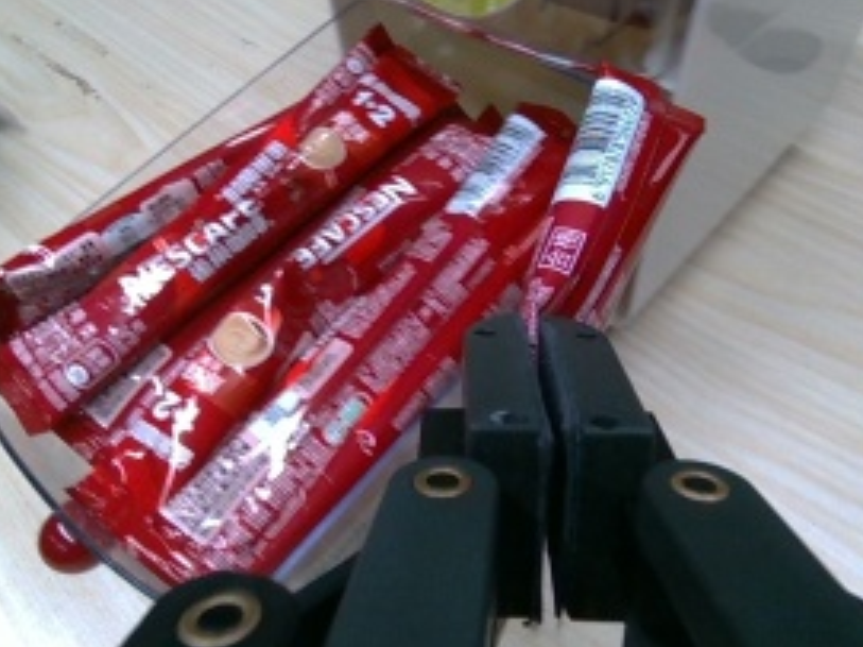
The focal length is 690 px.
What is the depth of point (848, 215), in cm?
27.5
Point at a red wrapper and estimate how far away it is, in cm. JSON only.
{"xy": [62, 358], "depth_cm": 16.6}
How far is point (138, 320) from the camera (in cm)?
17.1
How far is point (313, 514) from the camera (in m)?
0.138
